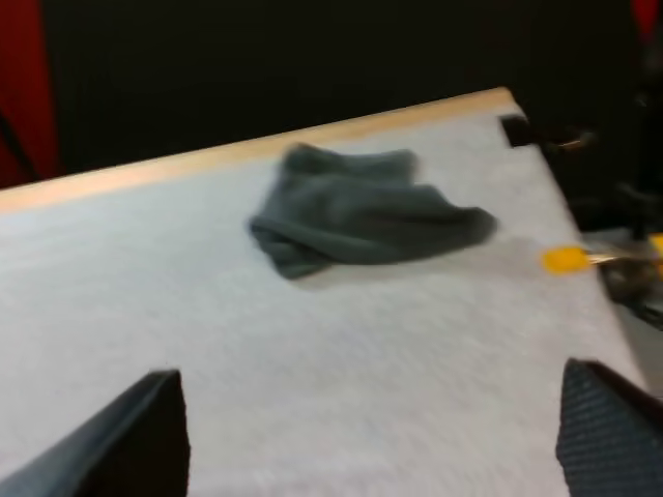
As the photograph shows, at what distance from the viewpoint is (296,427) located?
18.39 inches

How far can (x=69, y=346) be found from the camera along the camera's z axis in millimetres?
585

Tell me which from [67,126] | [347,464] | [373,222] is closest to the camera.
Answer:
[347,464]

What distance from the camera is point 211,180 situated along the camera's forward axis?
2.514 ft

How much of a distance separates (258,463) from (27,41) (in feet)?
2.869

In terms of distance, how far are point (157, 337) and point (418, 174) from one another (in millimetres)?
320

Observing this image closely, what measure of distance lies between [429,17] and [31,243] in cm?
62.7

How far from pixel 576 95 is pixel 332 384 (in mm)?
761

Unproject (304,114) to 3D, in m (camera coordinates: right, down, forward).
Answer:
(-0.057, -0.236, 1.034)

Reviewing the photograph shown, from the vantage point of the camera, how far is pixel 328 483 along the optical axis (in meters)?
0.428

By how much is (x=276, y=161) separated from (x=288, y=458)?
41.8cm

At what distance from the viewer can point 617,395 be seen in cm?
9.2

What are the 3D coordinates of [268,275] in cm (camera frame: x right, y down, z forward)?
(-6.8, 1.7, 60.7)

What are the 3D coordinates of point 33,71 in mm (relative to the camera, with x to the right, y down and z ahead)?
(-507, -310, 1058)

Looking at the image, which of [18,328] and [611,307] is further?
[18,328]

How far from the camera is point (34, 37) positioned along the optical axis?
101.2cm

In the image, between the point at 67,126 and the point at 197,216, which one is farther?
the point at 67,126

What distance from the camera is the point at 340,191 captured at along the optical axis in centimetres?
60.1

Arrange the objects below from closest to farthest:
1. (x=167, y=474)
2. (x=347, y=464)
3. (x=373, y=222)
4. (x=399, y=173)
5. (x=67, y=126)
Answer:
(x=167, y=474), (x=347, y=464), (x=373, y=222), (x=399, y=173), (x=67, y=126)

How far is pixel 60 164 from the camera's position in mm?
1161

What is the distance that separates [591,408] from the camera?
0.100 m

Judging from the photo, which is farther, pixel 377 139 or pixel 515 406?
pixel 377 139

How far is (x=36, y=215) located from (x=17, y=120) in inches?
17.81
